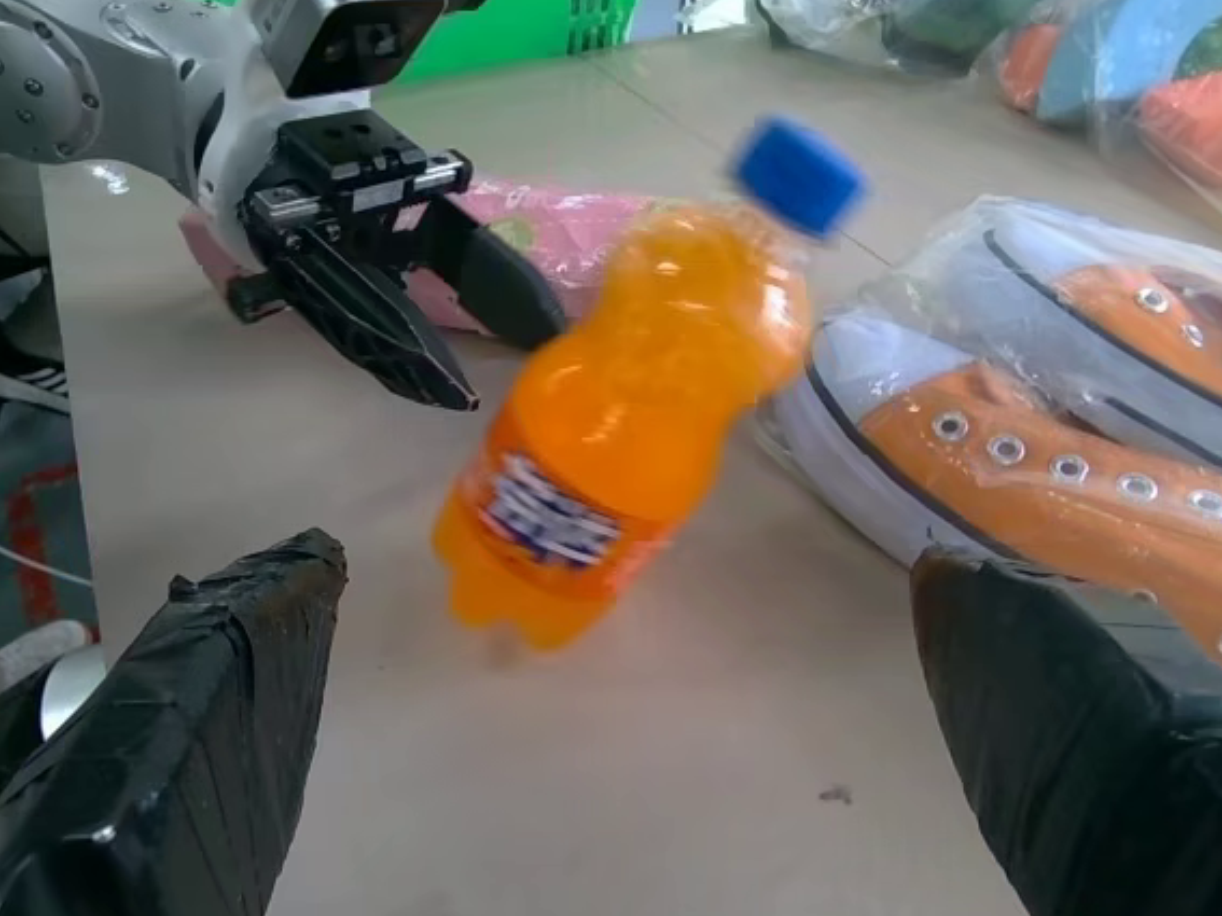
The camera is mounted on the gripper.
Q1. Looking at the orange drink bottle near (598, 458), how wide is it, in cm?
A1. roughly 4.4cm

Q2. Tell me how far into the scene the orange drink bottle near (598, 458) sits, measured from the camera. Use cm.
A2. That's 20.1cm.

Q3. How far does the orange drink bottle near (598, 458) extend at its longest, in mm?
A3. I'd say 147mm.

